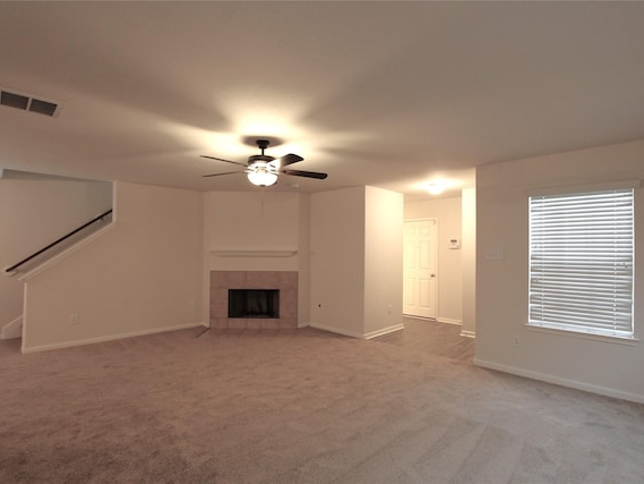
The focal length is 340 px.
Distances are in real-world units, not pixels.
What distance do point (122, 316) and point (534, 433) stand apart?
581 centimetres

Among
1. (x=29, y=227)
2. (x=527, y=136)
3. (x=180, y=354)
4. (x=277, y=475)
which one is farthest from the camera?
(x=29, y=227)

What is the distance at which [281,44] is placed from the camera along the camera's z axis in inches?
71.3

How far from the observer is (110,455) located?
246 cm

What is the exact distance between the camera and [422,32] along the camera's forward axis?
5.47ft

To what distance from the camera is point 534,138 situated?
10.5 feet

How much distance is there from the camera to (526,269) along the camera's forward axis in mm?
3901

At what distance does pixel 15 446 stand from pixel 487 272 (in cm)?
477

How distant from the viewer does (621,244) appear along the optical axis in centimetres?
329

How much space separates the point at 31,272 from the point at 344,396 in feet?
15.2

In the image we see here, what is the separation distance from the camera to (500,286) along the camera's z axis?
4.10 meters

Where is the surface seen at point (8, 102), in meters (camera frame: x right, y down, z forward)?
(-2.30, -1.02, 2.61)

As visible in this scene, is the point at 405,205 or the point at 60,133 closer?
the point at 60,133

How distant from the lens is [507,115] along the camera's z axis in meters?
2.65

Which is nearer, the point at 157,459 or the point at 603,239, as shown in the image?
the point at 157,459

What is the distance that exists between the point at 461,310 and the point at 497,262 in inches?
111

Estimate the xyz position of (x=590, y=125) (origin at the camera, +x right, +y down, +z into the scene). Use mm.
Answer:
(2332, -1011, 2824)

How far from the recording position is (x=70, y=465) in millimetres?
2353

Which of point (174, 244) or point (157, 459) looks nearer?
point (157, 459)

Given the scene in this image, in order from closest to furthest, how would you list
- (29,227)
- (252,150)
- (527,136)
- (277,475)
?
(277,475), (527,136), (252,150), (29,227)

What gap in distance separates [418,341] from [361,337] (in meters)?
0.91

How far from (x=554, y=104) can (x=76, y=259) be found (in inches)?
246

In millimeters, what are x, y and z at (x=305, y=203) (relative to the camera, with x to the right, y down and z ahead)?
(-311, -733, 6485)
